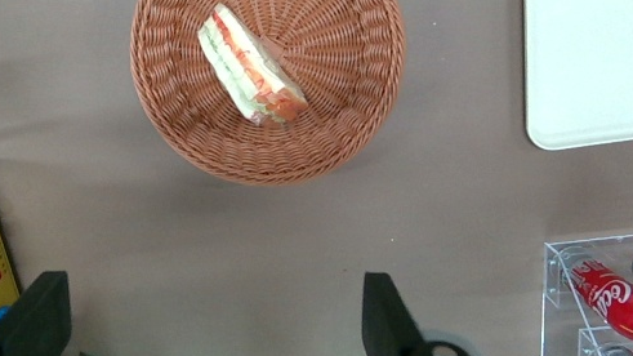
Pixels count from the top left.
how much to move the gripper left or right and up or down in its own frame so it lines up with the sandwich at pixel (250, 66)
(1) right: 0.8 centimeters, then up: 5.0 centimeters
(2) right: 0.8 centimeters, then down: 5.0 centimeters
1
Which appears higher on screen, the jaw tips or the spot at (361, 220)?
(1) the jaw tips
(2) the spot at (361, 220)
2
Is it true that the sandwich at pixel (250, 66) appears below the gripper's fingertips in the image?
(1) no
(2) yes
1
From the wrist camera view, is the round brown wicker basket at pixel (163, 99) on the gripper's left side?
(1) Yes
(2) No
1
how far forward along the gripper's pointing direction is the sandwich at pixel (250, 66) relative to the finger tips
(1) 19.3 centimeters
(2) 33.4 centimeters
2
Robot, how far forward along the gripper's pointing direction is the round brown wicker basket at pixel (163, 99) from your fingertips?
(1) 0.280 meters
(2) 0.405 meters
2
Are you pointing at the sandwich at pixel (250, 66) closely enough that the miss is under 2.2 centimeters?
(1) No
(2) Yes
1
